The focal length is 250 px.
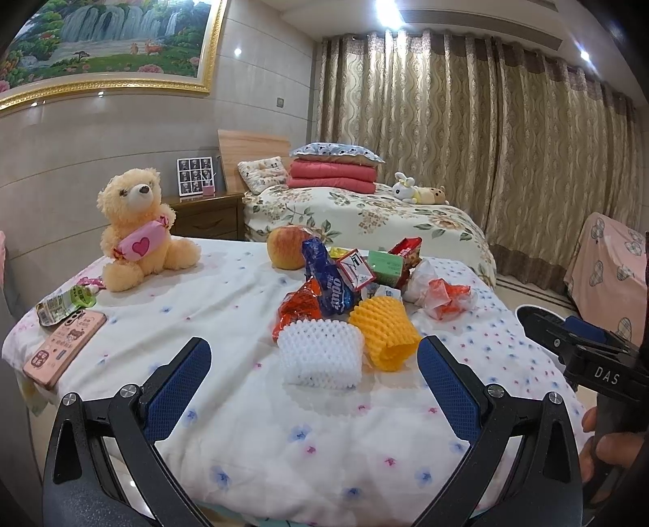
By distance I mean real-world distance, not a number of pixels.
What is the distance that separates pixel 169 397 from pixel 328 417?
15.0 cm

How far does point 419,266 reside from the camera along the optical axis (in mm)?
349

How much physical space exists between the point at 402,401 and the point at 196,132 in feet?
5.84

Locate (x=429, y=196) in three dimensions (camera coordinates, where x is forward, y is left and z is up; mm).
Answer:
(1376, -717, 433)

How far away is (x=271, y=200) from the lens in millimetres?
1409

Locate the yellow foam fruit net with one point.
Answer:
(385, 338)

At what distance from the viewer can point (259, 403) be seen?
0.617ft

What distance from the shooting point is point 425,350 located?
101 millimetres

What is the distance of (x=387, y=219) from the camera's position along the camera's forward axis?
109.4cm

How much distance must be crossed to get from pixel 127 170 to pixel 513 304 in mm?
2579

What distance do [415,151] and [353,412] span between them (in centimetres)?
221.1

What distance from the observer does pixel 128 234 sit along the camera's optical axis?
33.4 centimetres

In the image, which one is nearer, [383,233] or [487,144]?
[383,233]

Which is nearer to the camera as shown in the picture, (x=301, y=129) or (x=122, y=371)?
(x=122, y=371)

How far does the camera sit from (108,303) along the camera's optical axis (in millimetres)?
292

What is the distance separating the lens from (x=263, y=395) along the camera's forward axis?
0.20 m

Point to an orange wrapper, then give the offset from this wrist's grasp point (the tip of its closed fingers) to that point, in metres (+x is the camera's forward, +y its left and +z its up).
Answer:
(299,305), offset (0.151, 0.014, -0.010)

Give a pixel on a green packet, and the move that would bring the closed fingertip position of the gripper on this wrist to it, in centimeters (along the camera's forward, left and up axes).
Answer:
(385, 263), offset (19.2, -9.7, 3.9)

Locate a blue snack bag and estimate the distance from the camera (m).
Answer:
[328, 284], 0.307 m

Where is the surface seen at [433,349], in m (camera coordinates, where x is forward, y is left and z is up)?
(0.093, -0.051, -0.035)

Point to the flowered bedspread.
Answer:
[226,307]

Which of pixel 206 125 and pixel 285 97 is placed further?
pixel 285 97

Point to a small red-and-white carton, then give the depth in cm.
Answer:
[357, 271], 30.9 cm
